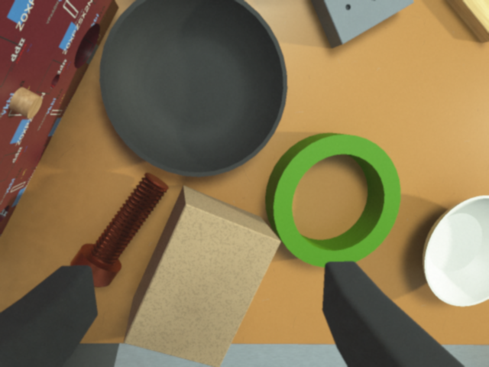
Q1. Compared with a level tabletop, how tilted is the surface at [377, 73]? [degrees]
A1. 0 deg

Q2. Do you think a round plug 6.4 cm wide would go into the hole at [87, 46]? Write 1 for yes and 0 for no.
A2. 0

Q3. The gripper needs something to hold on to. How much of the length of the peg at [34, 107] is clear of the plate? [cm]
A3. 0.8 cm

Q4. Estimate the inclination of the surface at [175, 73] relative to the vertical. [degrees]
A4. 90 deg

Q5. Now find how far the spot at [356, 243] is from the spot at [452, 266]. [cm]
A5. 11.9 cm

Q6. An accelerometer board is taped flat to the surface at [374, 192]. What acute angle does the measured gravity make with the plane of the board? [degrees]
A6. 0 deg

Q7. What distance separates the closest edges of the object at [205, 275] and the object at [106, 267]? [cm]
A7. 1.0 cm

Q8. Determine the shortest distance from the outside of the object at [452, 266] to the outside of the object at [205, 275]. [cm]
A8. 13.7 cm

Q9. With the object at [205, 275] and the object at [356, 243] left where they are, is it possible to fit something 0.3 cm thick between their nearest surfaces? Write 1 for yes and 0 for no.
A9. 1

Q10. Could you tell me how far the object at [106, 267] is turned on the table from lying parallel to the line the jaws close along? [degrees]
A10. 52 deg

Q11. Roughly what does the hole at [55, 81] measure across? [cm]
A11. 0.9 cm

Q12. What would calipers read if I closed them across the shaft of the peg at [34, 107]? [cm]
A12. 1.1 cm

